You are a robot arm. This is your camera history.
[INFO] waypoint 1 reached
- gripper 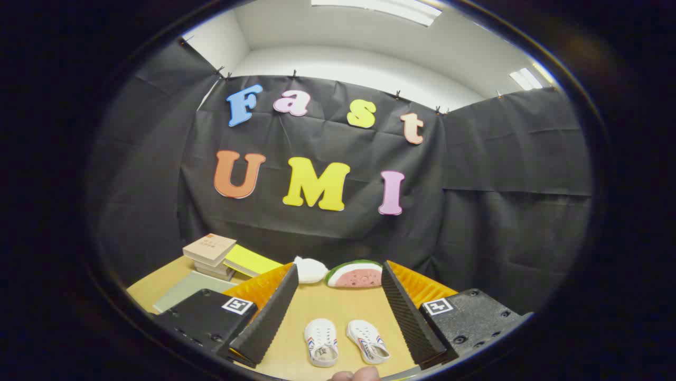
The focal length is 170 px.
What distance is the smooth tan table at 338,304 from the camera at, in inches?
19.9
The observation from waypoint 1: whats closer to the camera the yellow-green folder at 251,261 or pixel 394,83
yellow-green folder at 251,261
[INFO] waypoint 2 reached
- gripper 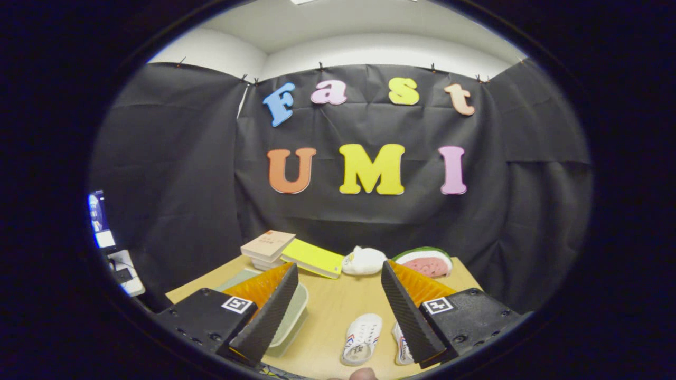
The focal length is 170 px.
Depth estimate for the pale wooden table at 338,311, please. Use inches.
16.1
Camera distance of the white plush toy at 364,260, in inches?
25.4
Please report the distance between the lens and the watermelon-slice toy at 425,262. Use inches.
22.6
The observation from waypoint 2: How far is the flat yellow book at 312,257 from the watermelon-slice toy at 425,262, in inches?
18.2
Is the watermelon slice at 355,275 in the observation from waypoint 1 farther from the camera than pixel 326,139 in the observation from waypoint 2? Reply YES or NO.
NO
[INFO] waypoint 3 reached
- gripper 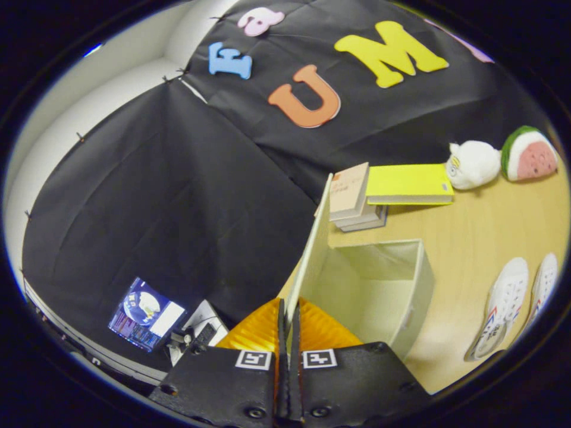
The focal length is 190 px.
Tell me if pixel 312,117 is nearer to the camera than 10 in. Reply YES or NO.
NO
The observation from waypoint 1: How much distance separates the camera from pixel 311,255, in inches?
35.8
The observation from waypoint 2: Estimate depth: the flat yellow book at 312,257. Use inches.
25.6
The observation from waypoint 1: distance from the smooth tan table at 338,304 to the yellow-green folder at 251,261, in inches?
15.6
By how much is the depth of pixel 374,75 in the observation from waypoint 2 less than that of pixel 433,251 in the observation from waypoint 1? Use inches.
8.6
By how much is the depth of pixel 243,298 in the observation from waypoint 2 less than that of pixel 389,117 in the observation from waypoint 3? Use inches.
19.7
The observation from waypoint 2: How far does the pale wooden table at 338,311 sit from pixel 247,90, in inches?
69.8
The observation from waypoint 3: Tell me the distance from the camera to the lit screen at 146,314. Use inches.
24.6
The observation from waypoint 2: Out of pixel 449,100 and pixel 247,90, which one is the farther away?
pixel 247,90
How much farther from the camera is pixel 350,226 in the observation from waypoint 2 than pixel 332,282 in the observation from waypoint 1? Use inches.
10.7
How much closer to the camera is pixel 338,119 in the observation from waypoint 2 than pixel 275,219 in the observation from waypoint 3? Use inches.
8.6
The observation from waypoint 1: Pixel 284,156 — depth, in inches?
35.4
